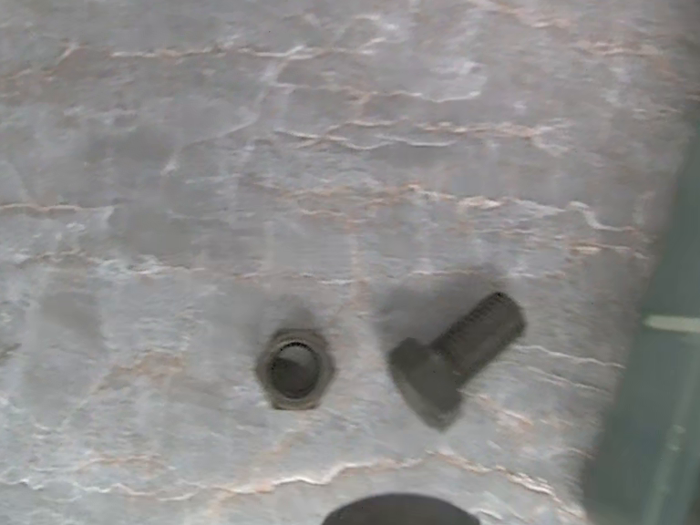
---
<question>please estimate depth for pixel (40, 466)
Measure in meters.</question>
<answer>0.176 metres</answer>
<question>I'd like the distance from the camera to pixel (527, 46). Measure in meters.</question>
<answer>0.193 metres</answer>
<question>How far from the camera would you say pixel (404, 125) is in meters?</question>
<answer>0.189 metres</answer>
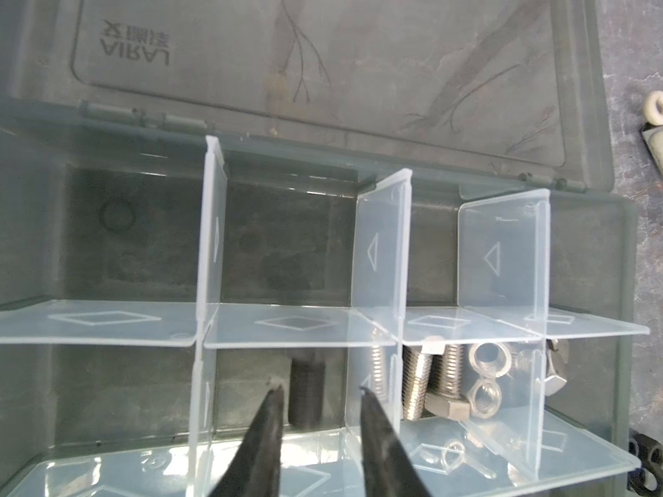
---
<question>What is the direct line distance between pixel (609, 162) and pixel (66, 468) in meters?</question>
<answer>0.376 metres</answer>
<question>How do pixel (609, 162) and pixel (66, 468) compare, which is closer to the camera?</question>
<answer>pixel (66, 468)</answer>
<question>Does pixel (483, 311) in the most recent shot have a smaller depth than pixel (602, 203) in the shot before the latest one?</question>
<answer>yes</answer>
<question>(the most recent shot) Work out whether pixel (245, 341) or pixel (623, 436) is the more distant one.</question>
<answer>pixel (623, 436)</answer>
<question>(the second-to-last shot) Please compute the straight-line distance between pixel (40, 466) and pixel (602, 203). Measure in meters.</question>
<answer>0.183 metres</answer>
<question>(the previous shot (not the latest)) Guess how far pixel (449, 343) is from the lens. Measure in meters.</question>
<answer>0.172 metres</answer>
